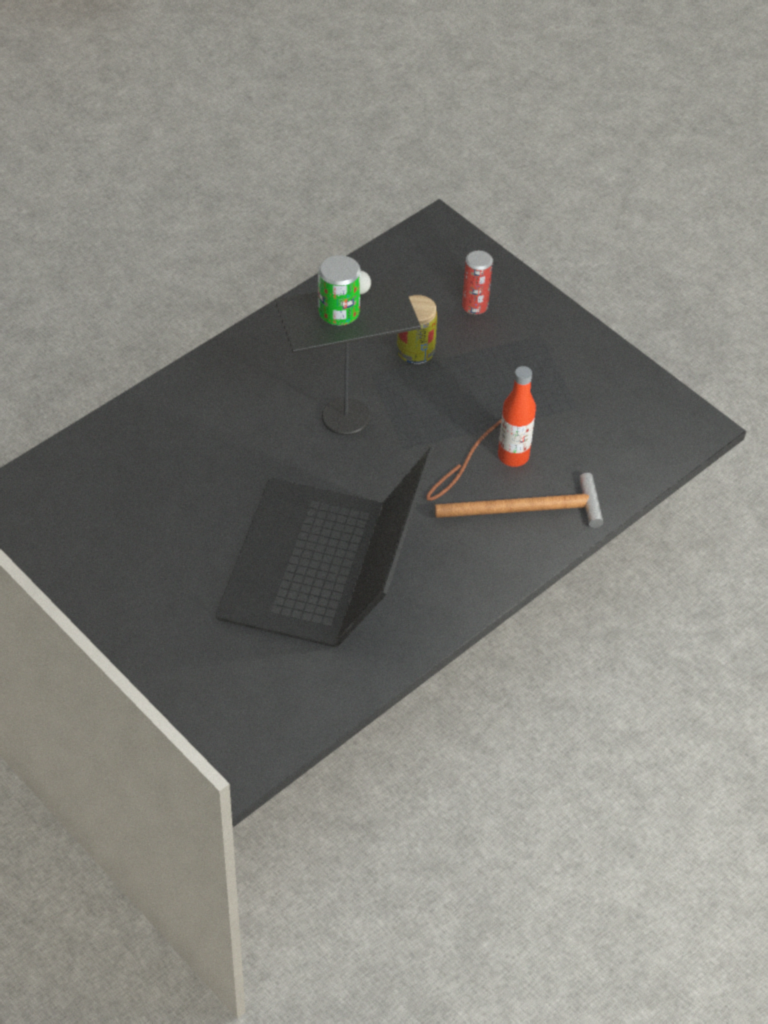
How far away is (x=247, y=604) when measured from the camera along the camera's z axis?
342.6 cm

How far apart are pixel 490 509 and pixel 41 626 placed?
84.9cm

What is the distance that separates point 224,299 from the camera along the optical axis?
4.930m

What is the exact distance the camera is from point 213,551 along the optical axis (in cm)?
351.2

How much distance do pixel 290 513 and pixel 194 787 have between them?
627 mm

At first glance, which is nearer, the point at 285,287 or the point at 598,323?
the point at 598,323

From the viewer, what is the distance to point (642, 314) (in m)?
4.937

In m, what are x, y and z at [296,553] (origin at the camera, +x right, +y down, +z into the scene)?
(-0.159, 0.075, 3.498)

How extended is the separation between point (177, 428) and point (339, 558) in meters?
0.446

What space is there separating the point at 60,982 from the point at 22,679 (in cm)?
62.9

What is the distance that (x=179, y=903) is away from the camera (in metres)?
3.600

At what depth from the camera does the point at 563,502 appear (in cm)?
357.6

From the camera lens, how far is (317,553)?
3500 millimetres

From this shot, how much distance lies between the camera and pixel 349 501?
3.578 meters

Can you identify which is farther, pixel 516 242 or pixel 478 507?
pixel 516 242

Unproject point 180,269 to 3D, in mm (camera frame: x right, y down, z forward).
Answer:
(-527, -628, 4993)

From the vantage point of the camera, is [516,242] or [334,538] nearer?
[334,538]
